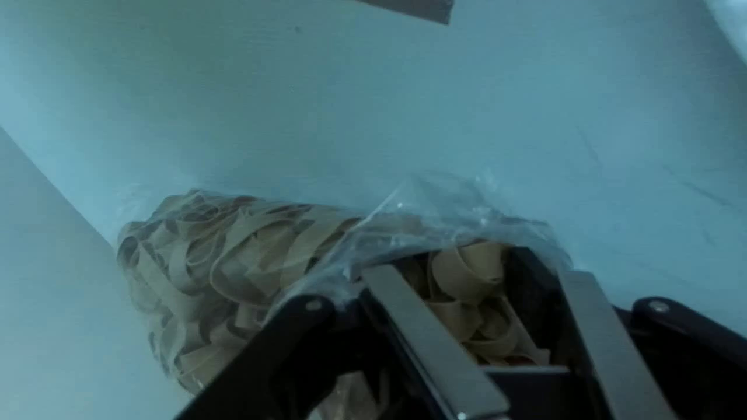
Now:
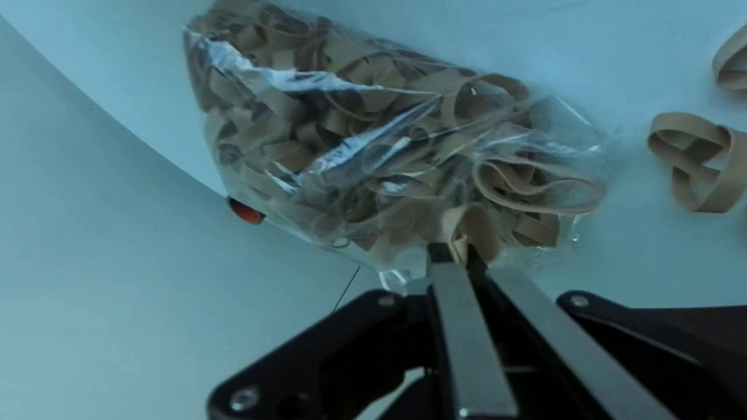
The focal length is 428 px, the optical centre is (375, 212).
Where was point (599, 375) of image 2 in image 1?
on the gripper
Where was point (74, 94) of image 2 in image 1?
[34, 174]
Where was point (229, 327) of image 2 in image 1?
out of view
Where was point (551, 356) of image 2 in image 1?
on the gripper
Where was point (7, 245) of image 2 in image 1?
out of view
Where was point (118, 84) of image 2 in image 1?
[82, 183]
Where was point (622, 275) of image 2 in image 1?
out of view
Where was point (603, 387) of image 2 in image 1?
on the gripper
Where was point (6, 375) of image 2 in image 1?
out of view
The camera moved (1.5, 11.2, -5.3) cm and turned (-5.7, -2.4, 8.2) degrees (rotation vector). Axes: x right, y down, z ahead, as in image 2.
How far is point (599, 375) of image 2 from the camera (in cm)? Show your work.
Match in image 1: it moves with the camera, so can't triangulate
Depth ≈ 8.3 cm
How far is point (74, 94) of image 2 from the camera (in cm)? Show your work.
Match in image 1: (34, 174)
Lens distortion: small
With the camera's turn undone = (34, 174) rotated by (5.7, 2.4, -8.2) degrees = (55, 180)
Shift in y = 180 - 94 = 86 px
Pixels from centre = 180 - 212 = -32 px
Depth = (focal length * move down - pixels from centre * move ahead) / shift = (428 * 11.2 - (-32) * (-5.3)) / 86 = (4793.6 - 169.6) / 86 = 4624 / 86 = 53.8 cm
